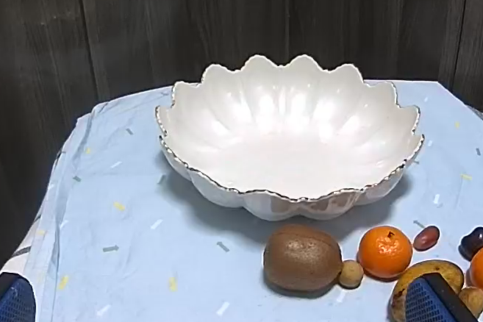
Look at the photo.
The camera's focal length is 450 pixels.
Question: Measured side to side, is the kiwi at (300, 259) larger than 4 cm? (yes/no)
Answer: yes

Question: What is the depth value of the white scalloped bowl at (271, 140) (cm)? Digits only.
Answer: 53.7

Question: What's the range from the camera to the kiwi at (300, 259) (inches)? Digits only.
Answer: 13.0

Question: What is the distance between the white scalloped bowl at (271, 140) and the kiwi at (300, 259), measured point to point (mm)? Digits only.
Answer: 226

